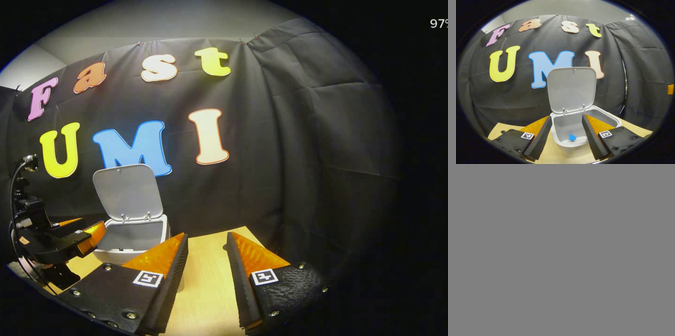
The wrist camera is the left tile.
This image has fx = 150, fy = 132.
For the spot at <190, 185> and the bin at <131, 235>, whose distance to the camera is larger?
Comparing the spot at <190, 185> with the bin at <131, 235>, the object at greater depth is the spot at <190, 185>.

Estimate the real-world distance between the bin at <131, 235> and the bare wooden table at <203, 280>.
As the crow flies, the bin at <131, 235> to the bare wooden table at <203, 280> is 11.6 inches.

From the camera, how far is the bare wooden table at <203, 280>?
In camera coordinates, the bare wooden table at <203, 280> has a depth of 14.5 inches.

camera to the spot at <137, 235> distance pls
In camera coordinates, the spot at <137, 235> has a depth of 14.4 inches.

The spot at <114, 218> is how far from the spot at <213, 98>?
The vector from the spot at <213, 98> to the spot at <114, 218> has a length of 28.4 inches.

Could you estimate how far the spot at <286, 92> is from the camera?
The estimated depth of the spot at <286, 92> from the camera is 25.0 inches.

